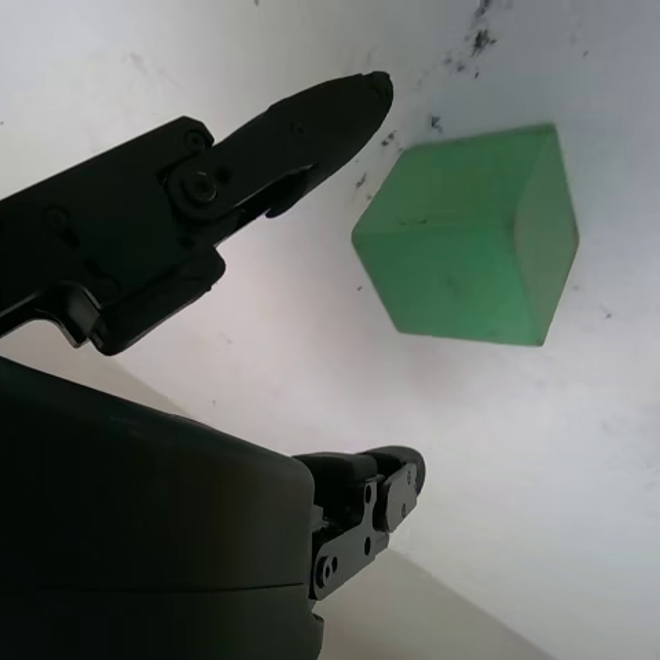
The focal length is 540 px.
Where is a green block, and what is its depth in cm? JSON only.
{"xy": [465, 250], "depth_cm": 14.8}
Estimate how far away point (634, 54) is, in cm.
13.2
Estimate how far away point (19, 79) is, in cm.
28.7
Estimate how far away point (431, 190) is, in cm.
16.3
